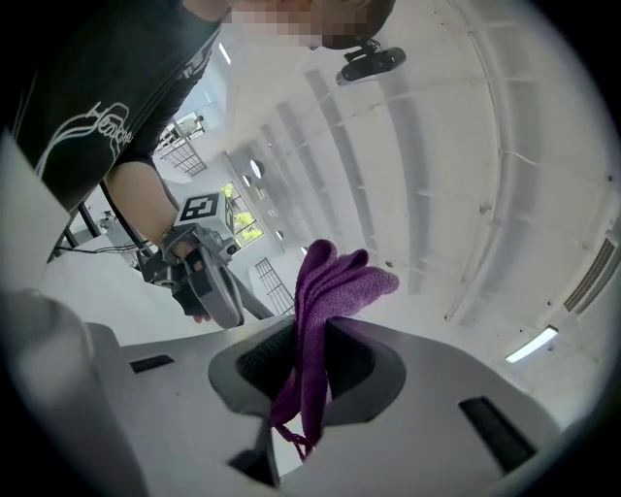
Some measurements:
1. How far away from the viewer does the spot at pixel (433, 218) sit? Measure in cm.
Roughly 220.9 centimetres
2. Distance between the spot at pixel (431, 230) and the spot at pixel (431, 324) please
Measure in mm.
Roughly 2630 millimetres
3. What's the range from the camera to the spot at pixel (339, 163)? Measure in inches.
Roughly 132.5 inches
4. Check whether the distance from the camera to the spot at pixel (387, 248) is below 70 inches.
No
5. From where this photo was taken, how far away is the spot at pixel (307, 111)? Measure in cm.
Roughly 287.6 centimetres
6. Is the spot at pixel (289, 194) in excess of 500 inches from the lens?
No
